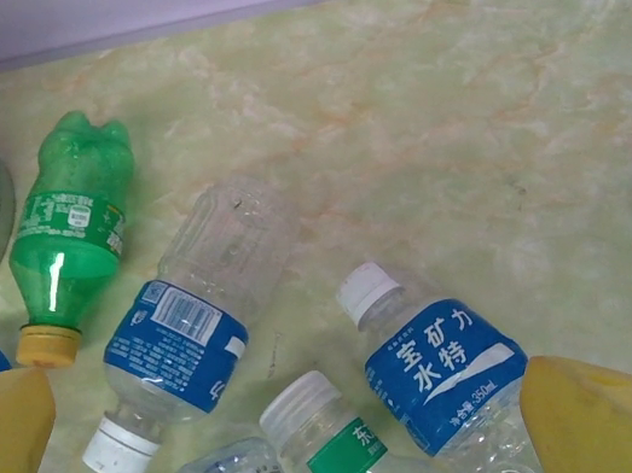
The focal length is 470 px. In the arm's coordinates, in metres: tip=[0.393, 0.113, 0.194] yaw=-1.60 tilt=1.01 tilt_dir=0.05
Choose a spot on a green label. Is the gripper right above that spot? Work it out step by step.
Green label: at (346, 456)
Spot straight below the gripper: (326, 449)
Gap right in the image ≈ 0.009 m
Gap up in the image ≈ -0.003 m
Image right, in the arm's axes = (cos(yaw), sin(yaw)) = (cos(-1.60), sin(-1.60)) = (-0.029, -1.000)
Image up, in the arm's axes = (-sin(yaw), cos(yaw)) = (1.000, -0.029)
Move = gap right * image right + gap up * image up = 0.009 * (-0.029, -1.000) + (-0.003) * (1.000, -0.029) = (-0.003, -0.009) m
Goal = tip + move = (0.393, 0.113) + (-0.003, -0.009) = (0.390, 0.104) m
Length of the move = sqrt((-0.003)^2 + (-0.009)^2) = 0.009 m
Lined up (within 0.02 m)? 0.009 < 0.02, so yes
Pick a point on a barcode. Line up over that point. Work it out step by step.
Barcode: at (177, 309)
Spot straight below the gripper: (326, 449)
Gap right in the image ≈ -0.066 m
Gap up in the image ≈ 0.061 m
Image right, in the arm's axes = (cos(yaw), sin(yaw)) = (cos(-1.60), sin(-1.60)) = (-0.029, -1.000)
Image up, in the arm's axes = (-sin(yaw), cos(yaw)) = (1.000, -0.029)
Move = gap right * image right + gap up * image up = -0.066 * (-0.029, -1.000) + 0.061 * (1.000, -0.029) = (0.063, 0.064) m
Goal = tip + move = (0.393, 0.113) + (0.063, 0.064) = (0.456, 0.177) m
Length of the move = sqrt(0.063^2 + 0.064^2) = 0.090 m
Already lined up (within 0.02 m)? 0.090 >= 0.02, so no
